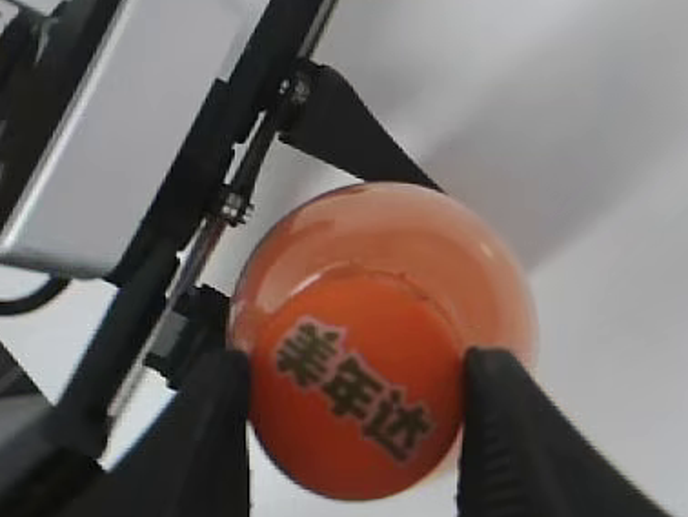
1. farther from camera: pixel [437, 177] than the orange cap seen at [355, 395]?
yes
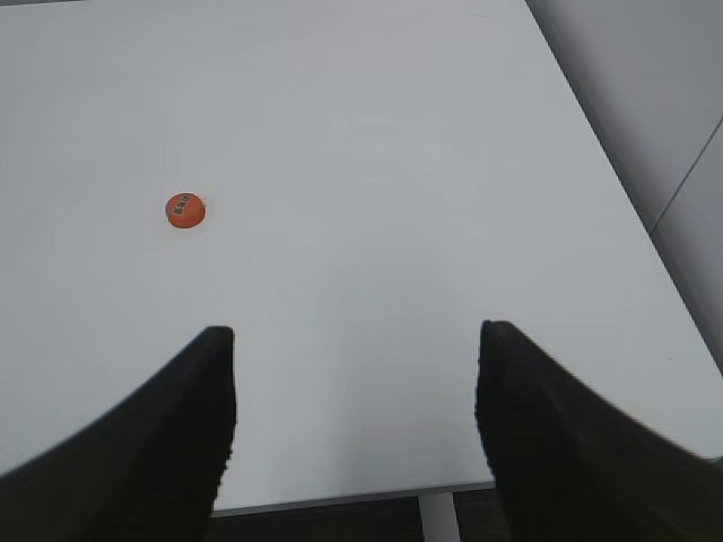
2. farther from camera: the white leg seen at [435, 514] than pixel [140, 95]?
no
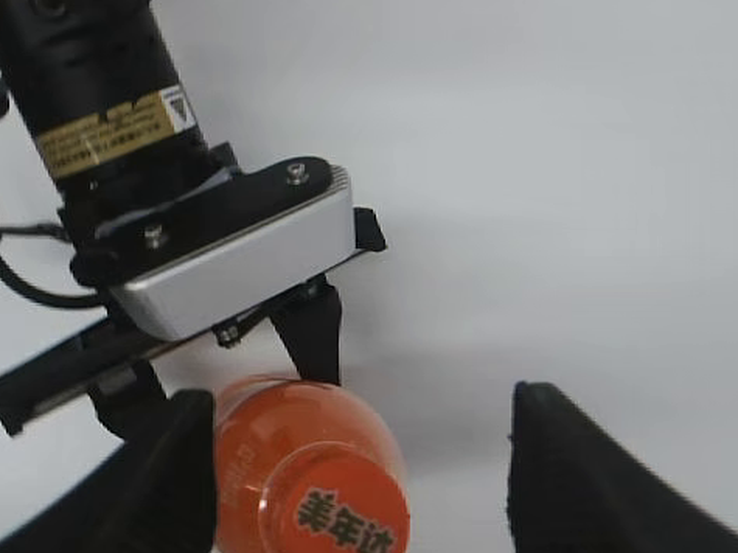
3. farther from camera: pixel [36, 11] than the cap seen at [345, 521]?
yes
